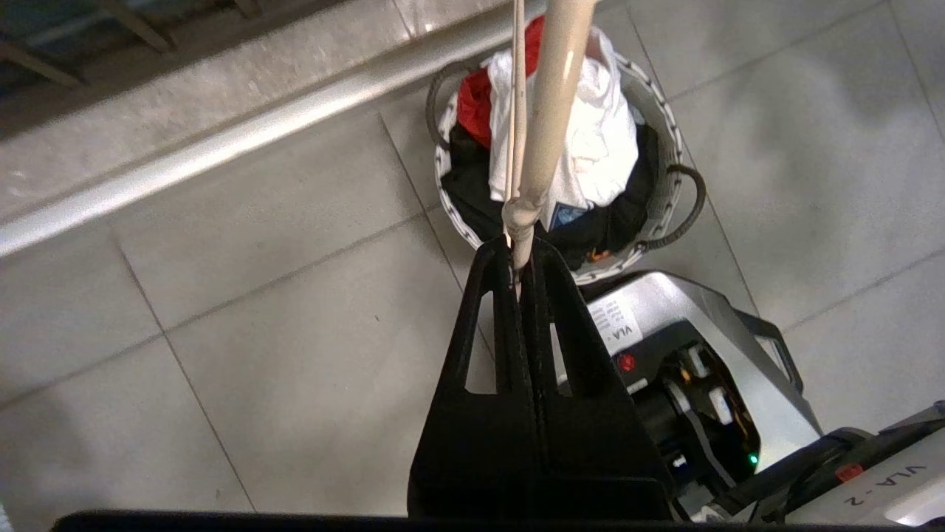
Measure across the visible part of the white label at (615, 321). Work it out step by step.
True size ≈ 9.5 cm
Opposite edges: (604, 297), (627, 346)
Apparent size = √((627 - 604)² + (346 - 297)²) = 54 px
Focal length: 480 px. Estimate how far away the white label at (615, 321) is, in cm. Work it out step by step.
Depth = focal length × true size / apparent size = 480 × 9.5 / 54 = 84.4 cm
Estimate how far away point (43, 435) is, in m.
0.988
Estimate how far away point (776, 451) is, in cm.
85.6
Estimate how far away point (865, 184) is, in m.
1.121
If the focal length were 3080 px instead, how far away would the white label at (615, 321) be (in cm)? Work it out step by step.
Depth = focal length × true size / apparent size = 3080 × 9.5 / 54 = 541.9 cm
